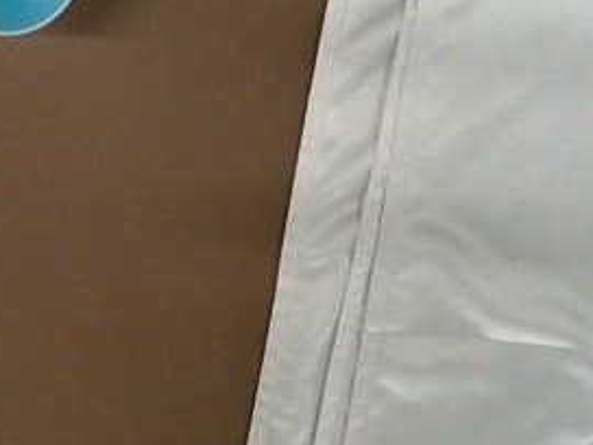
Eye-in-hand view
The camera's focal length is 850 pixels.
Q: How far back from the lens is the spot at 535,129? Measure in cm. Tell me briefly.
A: Roughly 50.4 centimeters.
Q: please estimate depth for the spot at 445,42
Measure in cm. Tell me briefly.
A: Roughly 48.2 centimeters from the viewpoint.
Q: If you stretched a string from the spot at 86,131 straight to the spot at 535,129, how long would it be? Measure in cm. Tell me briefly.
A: About 25.6 centimeters, straight-line.
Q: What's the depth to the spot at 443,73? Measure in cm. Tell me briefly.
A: 48.7 centimeters, roughly.
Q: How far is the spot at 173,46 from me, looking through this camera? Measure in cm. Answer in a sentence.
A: The depth is 46.5 centimeters.
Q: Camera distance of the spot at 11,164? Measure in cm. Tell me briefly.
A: Depth: 47.3 centimeters.
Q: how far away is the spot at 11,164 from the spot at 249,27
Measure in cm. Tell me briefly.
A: About 15.8 centimeters.
